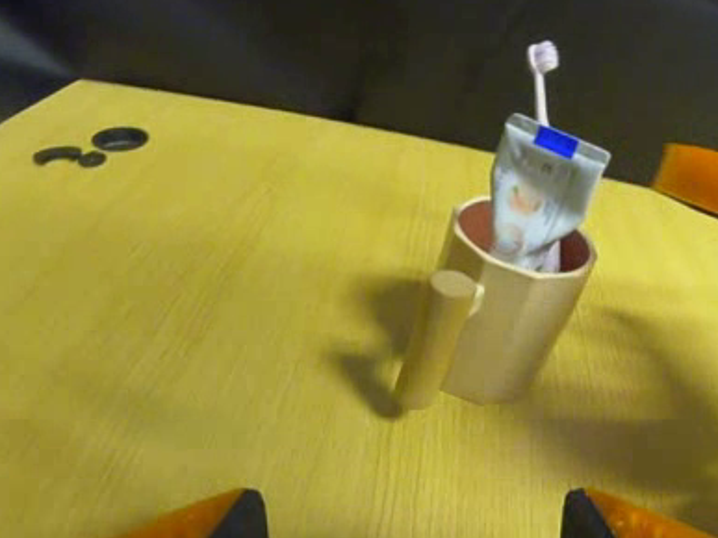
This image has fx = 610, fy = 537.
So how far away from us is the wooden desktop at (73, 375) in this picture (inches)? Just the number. 11.5
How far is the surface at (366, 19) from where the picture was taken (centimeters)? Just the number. 50.0
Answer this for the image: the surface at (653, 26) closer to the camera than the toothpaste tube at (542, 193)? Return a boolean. false
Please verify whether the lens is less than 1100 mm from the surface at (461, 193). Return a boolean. true
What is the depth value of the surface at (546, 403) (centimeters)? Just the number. 32.3
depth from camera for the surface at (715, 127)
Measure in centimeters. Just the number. 51.2
